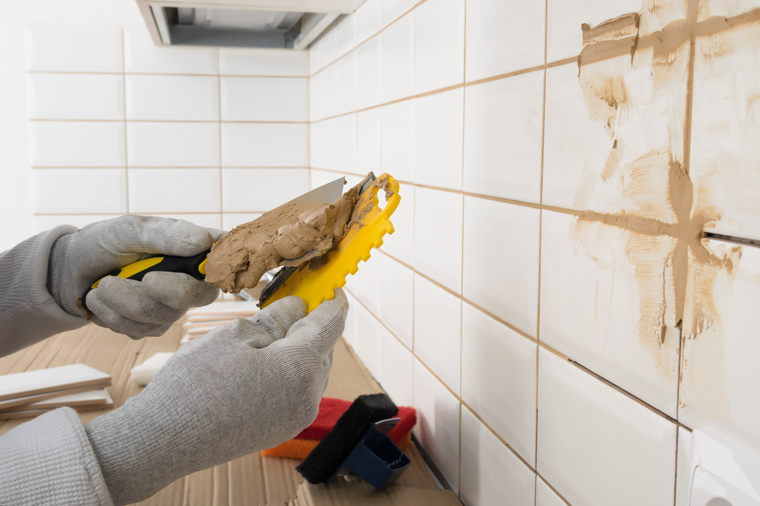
Ignore everything else; how wide is the white work glove at (128,293)? Measure in cm. -> The real-world width of the white work glove at (128,293) is close to 12 centimeters.
What length does the trowel handle grip at (156,266) have? Measure in cm. -> The estimated length of the trowel handle grip at (156,266) is 12 centimeters.
What's the physical length of the rectangular ceramic tile at (603,310)? Measure in cm. -> At its longest, the rectangular ceramic tile at (603,310) measures roughly 17 centimeters.
